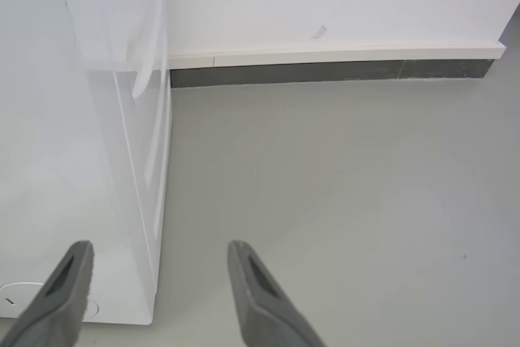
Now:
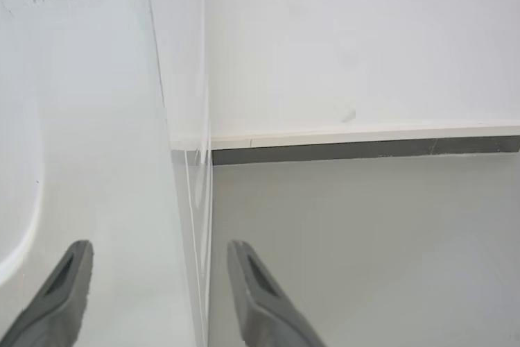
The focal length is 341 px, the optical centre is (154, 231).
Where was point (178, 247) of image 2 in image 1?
[96, 137]
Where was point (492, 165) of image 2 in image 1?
[457, 90]
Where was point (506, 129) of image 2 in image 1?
[475, 52]
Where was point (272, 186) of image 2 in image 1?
[234, 109]
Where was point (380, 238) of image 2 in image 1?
[339, 162]
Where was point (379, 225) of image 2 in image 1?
[340, 149]
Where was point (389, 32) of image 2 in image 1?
out of view
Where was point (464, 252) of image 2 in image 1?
[420, 177]
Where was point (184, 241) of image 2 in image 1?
[103, 130]
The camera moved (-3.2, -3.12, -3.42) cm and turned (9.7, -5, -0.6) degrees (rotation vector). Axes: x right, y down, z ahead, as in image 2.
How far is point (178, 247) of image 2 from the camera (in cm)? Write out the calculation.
In image 1: (96, 137)
Lens distortion: small
Corrected for the turn = (96, 137) rotated by (-9.7, 5, 0.6) degrees = (128, 197)
Parallax in x = 128 - 178 = -50 px
Pixels from centre = 128 - 154 = -26 px
Depth = (focal length * move right - pixels from centre * move ahead) / parallax = (341 * (-3.2) - (-26) * (-3.42)) / (-50) = (-1091.2 - 88.92) / (-50) = -1180.12 / (-50) = 23.6 cm
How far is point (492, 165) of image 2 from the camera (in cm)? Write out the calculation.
In image 1: (457, 90)
Lens distortion: too large to triangulate
Depth by eye ≈ 69.5 cm
